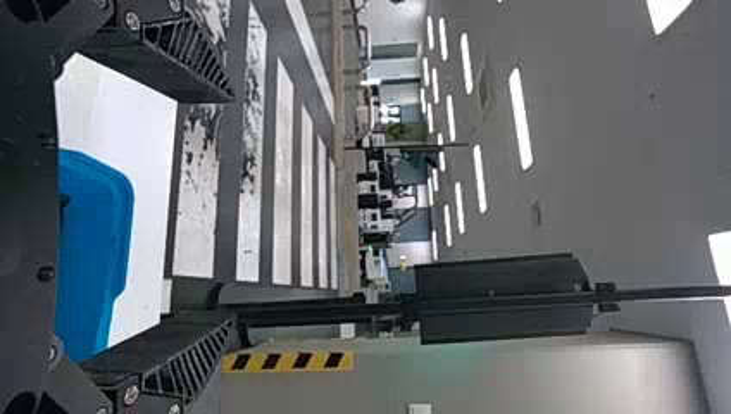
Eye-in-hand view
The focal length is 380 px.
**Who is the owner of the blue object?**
The photo cannot tell this.

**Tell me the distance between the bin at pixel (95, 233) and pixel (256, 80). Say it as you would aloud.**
two hundred eighty-three centimetres

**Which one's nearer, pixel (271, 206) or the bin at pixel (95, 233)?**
the bin at pixel (95, 233)

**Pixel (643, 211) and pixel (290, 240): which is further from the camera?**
pixel (290, 240)

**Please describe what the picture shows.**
The picture, which is turned on its side, shows a large indoor workspace with rows of ceiling lights, a floor or surface with worn white stripes, a blue object on a white surface, and black gripper fingers at the edge.

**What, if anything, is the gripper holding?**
It appears to be holding nothing.

